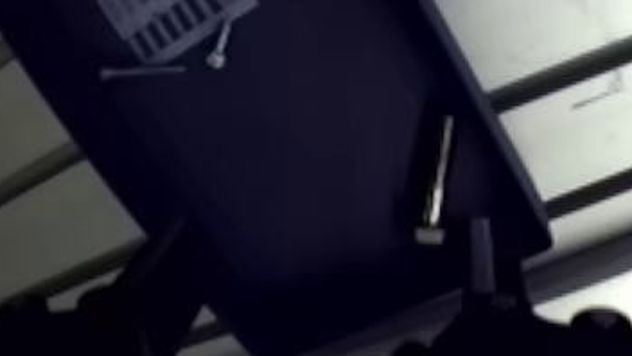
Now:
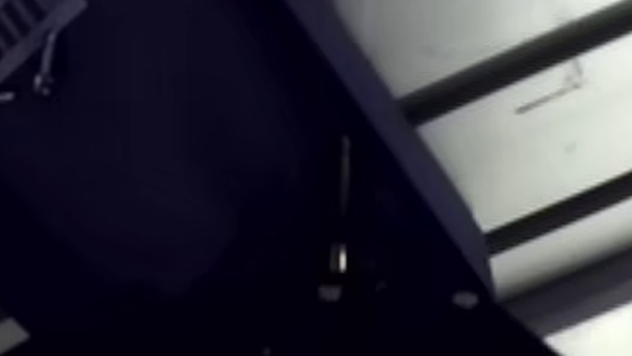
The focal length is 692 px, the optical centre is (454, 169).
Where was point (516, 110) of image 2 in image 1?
[572, 106]
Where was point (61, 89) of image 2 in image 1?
[226, 67]
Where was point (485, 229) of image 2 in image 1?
[544, 198]
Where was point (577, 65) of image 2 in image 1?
[618, 74]
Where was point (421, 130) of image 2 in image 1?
[501, 117]
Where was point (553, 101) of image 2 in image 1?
[600, 101]
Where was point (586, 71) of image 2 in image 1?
[625, 78]
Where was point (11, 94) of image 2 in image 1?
[183, 67]
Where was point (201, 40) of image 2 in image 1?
[345, 38]
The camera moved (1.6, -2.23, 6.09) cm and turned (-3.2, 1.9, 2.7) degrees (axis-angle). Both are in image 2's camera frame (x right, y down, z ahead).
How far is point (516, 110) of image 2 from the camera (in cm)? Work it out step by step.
Match in image 1: (572, 106)
Lens distortion: small
Corrected for the turn = (572, 106) rotated by (3.2, -1.9, -2.7) degrees = (545, 62)
Parallax in y = 62 - 110 = -48 px
Pixels from centre = 62 - 169 = -107 px
Depth = (focal length × move down - pixels from centre × move ahead) / parallax = (692 × (-2.23) - (-107) × 6.09) / (-48) = (-1543.16 - (-651.63)) / (-48) = -891.53 / (-48) = 18.6 cm
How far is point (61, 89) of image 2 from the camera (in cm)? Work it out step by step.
Match in image 1: (226, 67)
Lens distortion: too large to triangulate
Depth ≈ 16.0 cm
